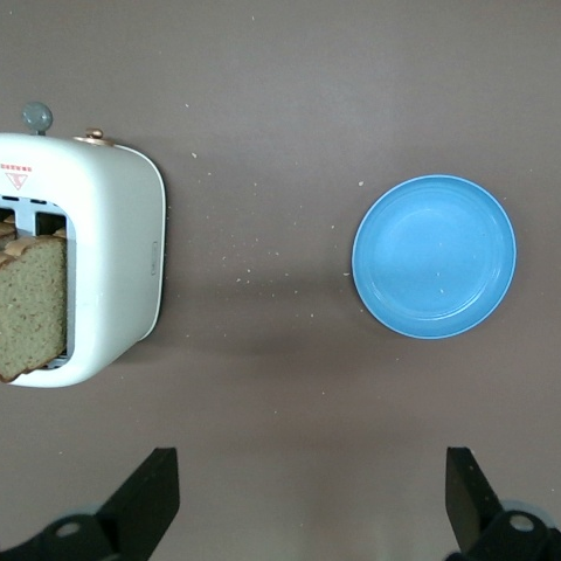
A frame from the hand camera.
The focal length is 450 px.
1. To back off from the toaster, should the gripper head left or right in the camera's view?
Right
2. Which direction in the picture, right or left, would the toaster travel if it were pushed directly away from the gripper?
Left
